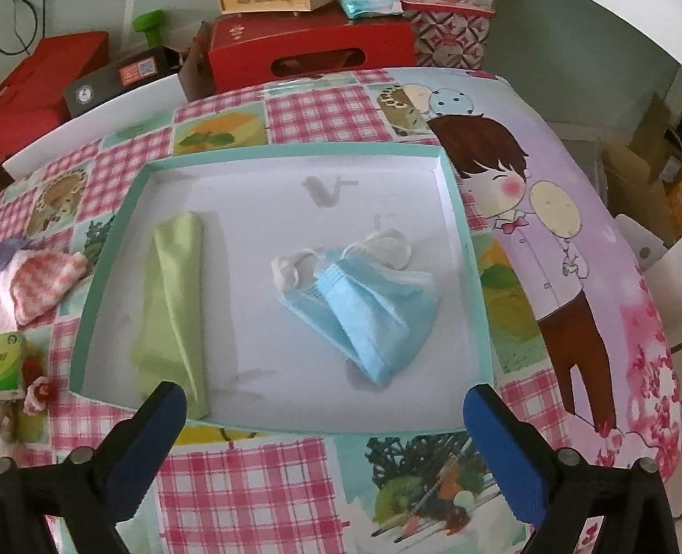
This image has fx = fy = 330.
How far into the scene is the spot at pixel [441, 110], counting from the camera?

approx. 34.2 cm

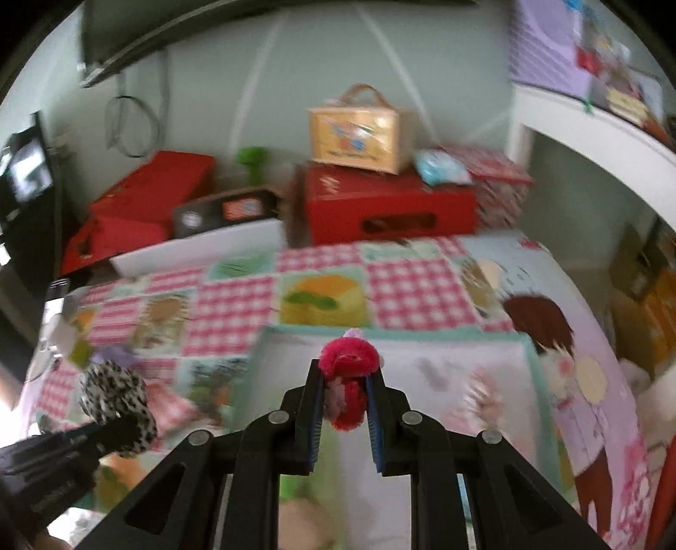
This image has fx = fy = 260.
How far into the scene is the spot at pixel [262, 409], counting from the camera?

approx. 22.0 cm

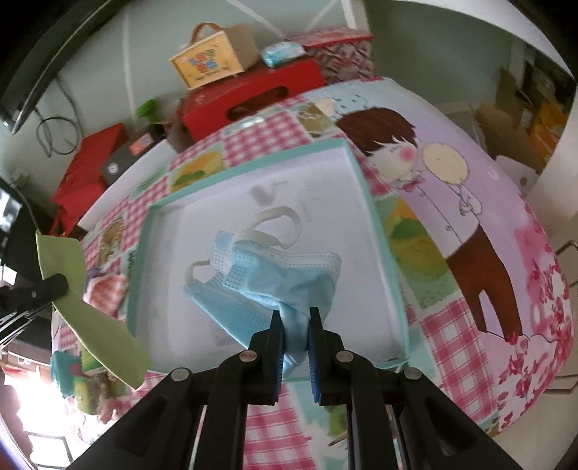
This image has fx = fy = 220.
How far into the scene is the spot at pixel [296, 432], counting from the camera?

approx. 14.5 cm

